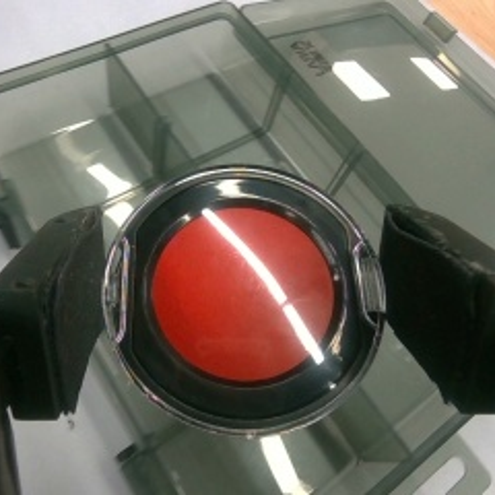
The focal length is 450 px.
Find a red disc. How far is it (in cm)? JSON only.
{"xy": [242, 277], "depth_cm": 8.9}
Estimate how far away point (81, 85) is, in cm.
20.5
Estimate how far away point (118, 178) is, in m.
0.208
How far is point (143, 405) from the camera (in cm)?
16.6
